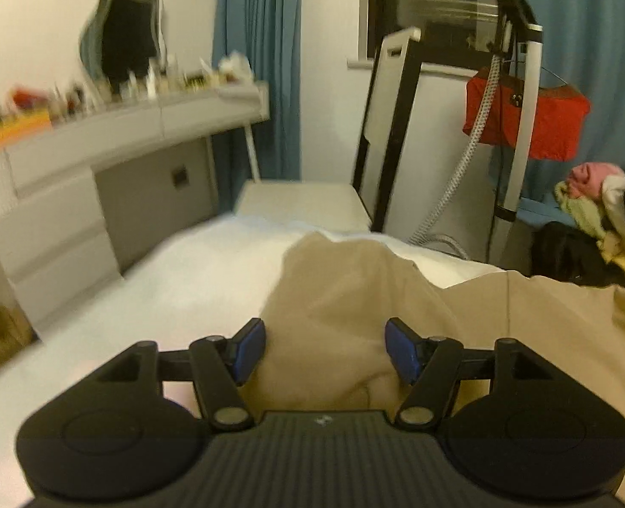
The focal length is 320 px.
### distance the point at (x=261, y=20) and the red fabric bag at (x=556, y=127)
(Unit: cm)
134.3 cm

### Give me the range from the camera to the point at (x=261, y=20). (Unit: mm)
1212 mm

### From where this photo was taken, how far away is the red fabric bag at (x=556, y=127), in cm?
58.5 cm

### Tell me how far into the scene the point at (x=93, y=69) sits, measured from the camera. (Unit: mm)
792 mm

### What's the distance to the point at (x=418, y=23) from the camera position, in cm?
106.4 cm

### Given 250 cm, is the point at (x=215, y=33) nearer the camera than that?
Yep

